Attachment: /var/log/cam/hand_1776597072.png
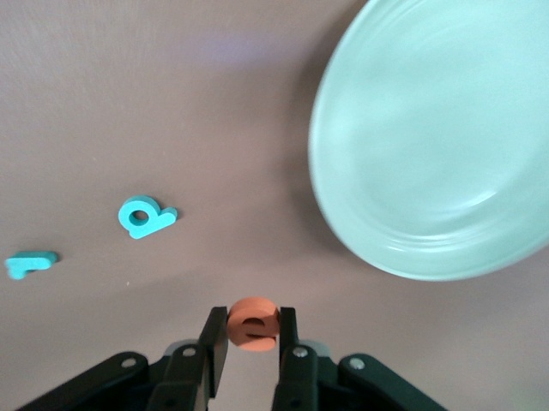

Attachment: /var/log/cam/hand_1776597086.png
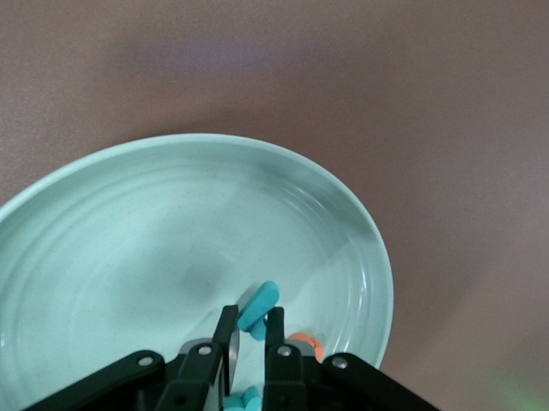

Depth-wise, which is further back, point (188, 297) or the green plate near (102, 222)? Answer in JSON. {"answer": "point (188, 297)"}
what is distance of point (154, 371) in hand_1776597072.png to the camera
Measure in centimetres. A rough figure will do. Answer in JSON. {"answer_cm": 11}
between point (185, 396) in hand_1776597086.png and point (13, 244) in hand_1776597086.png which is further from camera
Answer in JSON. {"answer": "point (13, 244) in hand_1776597086.png"}
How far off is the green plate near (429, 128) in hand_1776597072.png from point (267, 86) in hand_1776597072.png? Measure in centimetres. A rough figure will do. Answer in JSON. {"answer_cm": 10}
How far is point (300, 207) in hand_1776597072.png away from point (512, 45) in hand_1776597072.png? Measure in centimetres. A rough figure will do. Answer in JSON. {"answer_cm": 16}
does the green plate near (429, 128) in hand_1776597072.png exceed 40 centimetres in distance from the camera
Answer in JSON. {"answer": false}
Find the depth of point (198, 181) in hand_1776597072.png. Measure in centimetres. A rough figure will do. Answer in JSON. {"answer_cm": 21}
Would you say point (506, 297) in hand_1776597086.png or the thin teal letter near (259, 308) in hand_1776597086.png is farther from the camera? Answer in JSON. {"answer": "point (506, 297) in hand_1776597086.png"}
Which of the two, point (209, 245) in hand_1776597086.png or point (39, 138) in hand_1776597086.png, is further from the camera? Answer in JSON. {"answer": "point (209, 245) in hand_1776597086.png"}
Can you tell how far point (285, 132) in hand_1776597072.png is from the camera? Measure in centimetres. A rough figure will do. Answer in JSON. {"answer_cm": 20}
